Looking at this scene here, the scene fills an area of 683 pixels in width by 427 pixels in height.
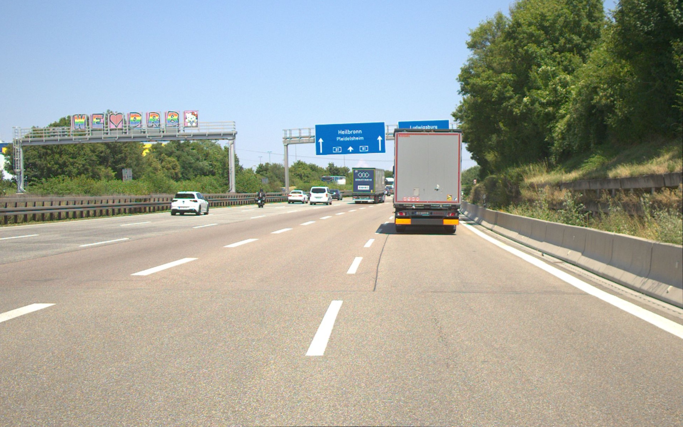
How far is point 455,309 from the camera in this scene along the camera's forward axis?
54.7ft

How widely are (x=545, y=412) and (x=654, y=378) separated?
7.07 ft

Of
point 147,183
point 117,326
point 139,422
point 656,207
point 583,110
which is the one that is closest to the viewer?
point 139,422

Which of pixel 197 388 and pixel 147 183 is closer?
pixel 197 388

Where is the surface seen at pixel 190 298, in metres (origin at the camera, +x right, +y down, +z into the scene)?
(-2.19, 1.31, 17.96)

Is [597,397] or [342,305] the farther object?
[342,305]

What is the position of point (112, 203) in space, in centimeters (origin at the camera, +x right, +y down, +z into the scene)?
(-1242, -33, 6668)

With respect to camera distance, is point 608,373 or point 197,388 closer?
point 197,388

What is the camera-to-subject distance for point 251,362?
11308mm

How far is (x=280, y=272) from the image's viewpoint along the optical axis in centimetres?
2393

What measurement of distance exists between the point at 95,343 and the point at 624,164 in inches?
1027

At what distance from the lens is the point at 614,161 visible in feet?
127

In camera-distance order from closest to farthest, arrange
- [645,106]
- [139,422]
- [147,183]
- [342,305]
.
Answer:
[139,422] < [342,305] < [645,106] < [147,183]

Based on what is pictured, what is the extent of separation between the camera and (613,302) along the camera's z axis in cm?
1789

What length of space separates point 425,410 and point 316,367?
7.40 feet

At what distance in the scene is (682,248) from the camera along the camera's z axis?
59.8 ft

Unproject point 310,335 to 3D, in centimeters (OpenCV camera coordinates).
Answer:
(-33, 139, 1362)

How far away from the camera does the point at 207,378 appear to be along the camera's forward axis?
1029 cm

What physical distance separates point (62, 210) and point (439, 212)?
22.7 metres

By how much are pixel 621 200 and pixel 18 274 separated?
51.5 ft

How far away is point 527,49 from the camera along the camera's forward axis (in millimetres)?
58485

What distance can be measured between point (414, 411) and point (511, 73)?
52.3 meters

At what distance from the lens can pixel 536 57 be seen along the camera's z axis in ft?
187
